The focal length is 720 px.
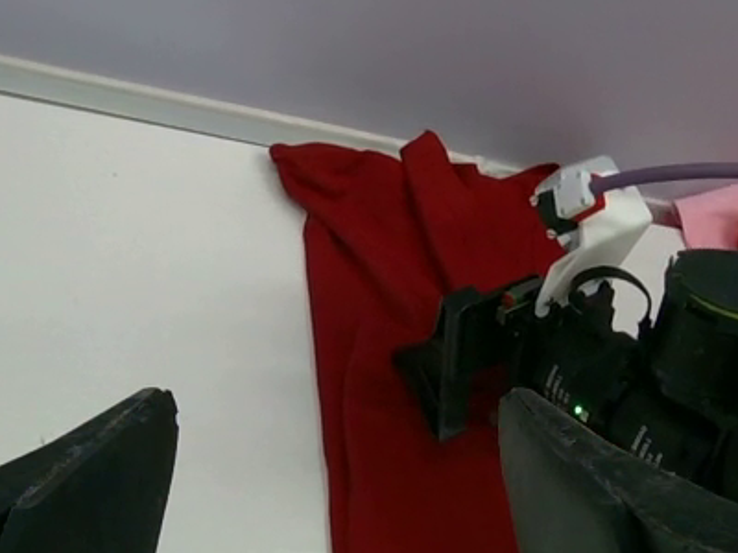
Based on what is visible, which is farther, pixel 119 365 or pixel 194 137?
pixel 194 137

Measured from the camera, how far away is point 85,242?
1.540 ft

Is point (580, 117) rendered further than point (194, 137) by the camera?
Yes

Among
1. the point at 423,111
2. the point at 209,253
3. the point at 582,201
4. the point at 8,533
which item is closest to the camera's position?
the point at 8,533

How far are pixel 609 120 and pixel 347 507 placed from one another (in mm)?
382

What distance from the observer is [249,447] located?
1.449 feet

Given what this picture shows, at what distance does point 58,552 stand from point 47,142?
0.46 meters

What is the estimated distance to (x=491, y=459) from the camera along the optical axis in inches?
19.04

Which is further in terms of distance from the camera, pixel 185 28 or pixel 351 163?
pixel 351 163

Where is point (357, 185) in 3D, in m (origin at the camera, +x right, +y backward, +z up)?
(-0.009, -0.552, 0.068)

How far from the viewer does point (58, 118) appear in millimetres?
507

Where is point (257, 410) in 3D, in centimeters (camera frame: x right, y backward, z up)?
(-7.1, -45.6, -8.5)

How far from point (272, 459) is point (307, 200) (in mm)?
192

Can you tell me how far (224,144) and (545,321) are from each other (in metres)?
0.29

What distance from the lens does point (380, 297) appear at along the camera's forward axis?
516mm

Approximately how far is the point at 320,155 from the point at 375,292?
0.379ft

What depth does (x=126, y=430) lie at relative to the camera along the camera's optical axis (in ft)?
0.39

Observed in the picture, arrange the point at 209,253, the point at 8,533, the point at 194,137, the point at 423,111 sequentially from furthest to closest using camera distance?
the point at 423,111, the point at 194,137, the point at 209,253, the point at 8,533

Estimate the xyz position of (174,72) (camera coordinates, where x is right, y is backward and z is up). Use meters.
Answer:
(-0.145, -0.544, 0.151)

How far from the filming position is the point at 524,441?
128 mm

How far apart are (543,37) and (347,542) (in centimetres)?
37.3

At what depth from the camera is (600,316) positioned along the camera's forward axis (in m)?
0.39

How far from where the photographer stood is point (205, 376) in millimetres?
454
